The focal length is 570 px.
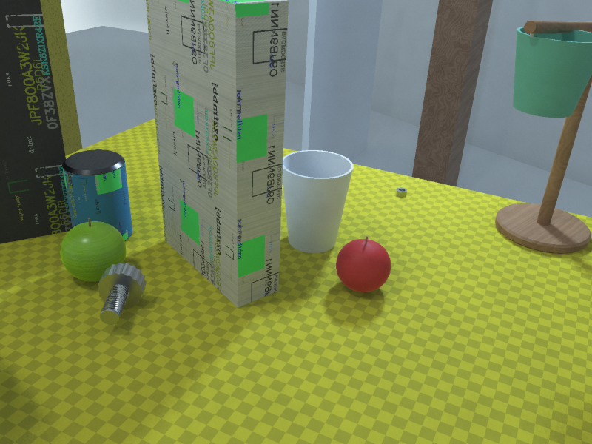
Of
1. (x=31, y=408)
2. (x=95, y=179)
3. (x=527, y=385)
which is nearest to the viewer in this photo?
(x=31, y=408)

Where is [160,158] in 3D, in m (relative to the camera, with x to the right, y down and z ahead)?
(-0.166, -0.077, 0.694)

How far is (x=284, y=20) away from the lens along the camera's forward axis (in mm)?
518

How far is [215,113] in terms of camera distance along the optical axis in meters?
0.557

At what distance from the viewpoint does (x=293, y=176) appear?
2.261 feet

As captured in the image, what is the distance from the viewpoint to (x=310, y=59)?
8.068ft

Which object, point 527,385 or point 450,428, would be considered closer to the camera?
point 450,428

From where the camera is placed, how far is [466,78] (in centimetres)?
240.6

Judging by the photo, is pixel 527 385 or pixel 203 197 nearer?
pixel 527 385

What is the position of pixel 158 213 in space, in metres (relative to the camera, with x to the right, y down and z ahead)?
(-0.198, -0.012, 0.821)

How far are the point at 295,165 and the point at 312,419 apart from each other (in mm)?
355

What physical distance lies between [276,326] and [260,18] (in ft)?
1.022

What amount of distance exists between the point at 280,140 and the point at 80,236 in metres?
0.252

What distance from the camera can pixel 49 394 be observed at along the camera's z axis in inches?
20.19

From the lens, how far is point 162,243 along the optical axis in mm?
748

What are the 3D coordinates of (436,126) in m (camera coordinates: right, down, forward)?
(0.620, -0.418, 2.502)

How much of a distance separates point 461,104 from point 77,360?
2.213m

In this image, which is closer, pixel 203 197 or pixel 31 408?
pixel 31 408

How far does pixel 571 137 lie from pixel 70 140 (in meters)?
1.711

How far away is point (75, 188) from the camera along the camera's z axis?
2.254 ft

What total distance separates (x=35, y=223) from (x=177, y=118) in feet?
0.861

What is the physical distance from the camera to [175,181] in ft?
2.217

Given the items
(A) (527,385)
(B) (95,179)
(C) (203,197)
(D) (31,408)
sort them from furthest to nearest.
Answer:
(B) (95,179) > (C) (203,197) > (A) (527,385) > (D) (31,408)
